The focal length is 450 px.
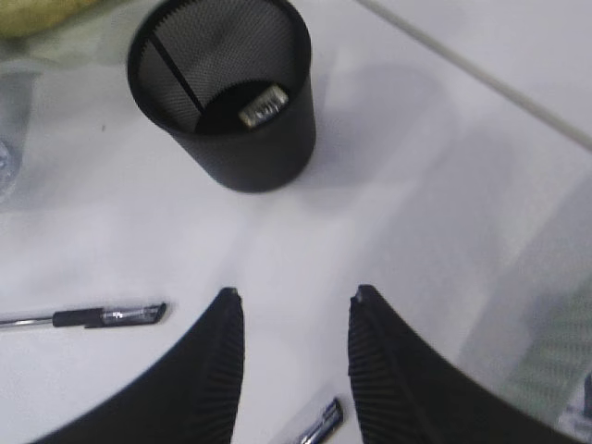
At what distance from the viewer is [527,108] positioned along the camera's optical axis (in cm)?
29.2

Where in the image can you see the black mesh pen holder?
(223,92)

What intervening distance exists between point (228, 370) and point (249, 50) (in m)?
0.214

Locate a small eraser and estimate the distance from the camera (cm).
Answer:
(261, 108), 29.5 cm

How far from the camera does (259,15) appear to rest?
0.760ft

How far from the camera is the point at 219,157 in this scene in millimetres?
219

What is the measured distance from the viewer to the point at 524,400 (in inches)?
7.87

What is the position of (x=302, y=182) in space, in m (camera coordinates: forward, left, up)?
(0.292, -0.003, 0.014)

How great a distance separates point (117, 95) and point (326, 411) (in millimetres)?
248

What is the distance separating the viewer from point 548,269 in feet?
0.876

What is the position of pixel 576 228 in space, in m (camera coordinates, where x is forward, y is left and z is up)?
(0.271, -0.165, -0.015)

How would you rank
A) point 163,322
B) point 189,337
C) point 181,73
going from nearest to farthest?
point 189,337
point 181,73
point 163,322

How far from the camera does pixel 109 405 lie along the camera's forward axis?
0.224 feet

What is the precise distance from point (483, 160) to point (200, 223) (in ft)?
0.601

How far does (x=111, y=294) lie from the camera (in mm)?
286

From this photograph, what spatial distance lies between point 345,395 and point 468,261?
10.6 cm

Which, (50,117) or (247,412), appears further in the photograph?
(50,117)

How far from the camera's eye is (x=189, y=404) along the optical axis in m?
0.068

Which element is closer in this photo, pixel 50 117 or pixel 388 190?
pixel 388 190
